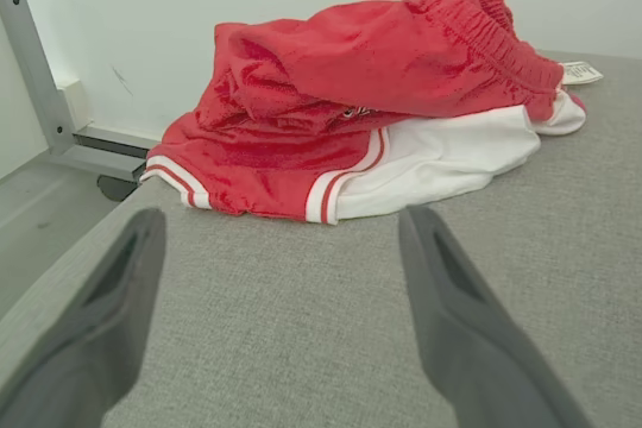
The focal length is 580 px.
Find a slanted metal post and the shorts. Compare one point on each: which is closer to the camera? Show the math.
Slanted metal post: pixel (27, 51), depth: about 90.1 cm
Shorts: pixel (371, 100), depth: about 30.3 cm
Depths: 30.3 < 90.1
Closer: shorts
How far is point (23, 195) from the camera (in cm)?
103.5
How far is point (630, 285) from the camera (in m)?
0.256
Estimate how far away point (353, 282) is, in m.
0.285
